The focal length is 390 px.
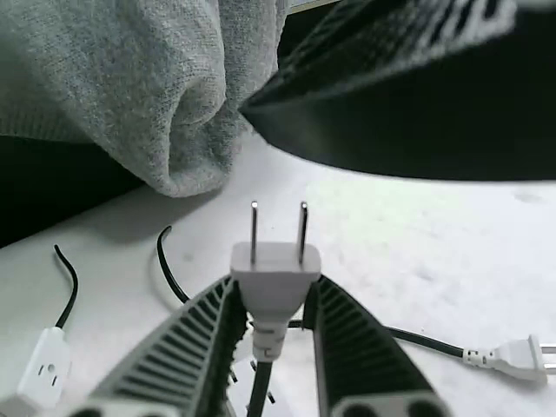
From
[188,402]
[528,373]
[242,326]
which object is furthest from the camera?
[528,373]

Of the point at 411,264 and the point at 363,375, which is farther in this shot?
the point at 411,264

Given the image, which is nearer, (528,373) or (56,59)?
(528,373)

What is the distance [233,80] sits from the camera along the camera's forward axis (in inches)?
15.56

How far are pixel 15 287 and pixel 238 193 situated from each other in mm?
202

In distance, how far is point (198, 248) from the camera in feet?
1.079

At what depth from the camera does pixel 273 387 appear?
221mm

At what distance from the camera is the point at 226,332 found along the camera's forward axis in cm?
10.2

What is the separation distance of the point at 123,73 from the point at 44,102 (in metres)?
0.087

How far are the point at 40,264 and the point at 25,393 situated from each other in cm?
16.3

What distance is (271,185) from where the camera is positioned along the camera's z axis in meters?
0.384

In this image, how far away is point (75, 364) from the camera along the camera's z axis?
0.251 m

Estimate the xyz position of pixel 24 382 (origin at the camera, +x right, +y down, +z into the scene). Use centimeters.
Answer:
(-12.8, 9.3, 20.5)

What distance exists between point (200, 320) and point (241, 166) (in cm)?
32.3

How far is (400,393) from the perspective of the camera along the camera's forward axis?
0.079 metres

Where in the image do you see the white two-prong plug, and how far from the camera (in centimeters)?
(274, 260), 12.1 centimeters

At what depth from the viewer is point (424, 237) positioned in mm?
299

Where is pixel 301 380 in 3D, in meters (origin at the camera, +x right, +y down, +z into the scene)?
(0.017, 0.099, 0.223)
